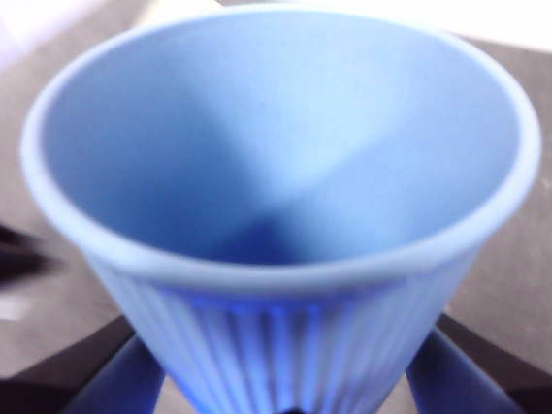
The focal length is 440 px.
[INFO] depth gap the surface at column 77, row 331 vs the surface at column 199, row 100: 32 centimeters.
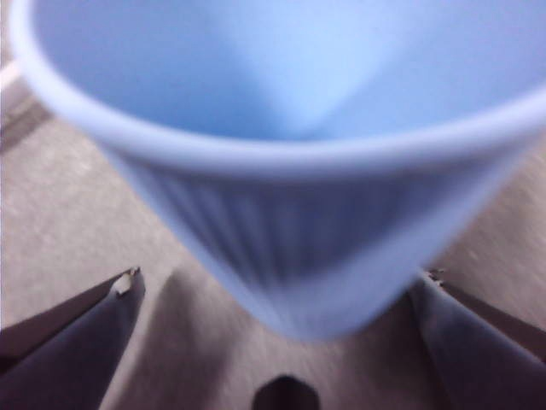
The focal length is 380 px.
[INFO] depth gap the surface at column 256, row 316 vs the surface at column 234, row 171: 8 centimeters.
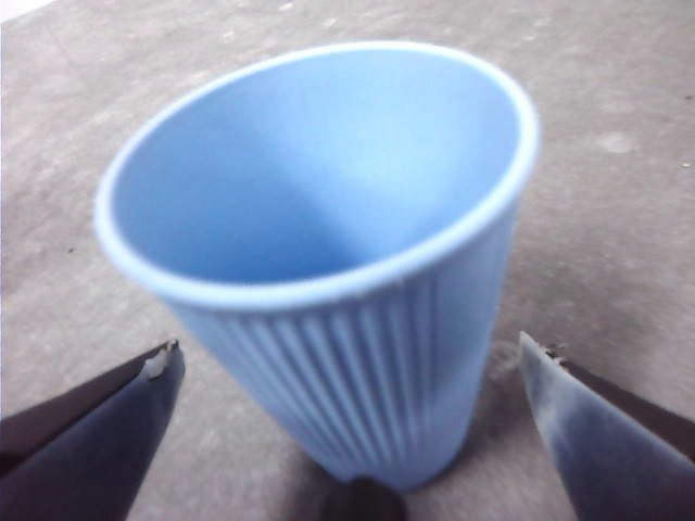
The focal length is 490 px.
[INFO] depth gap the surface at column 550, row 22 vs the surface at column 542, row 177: 12 centimeters.
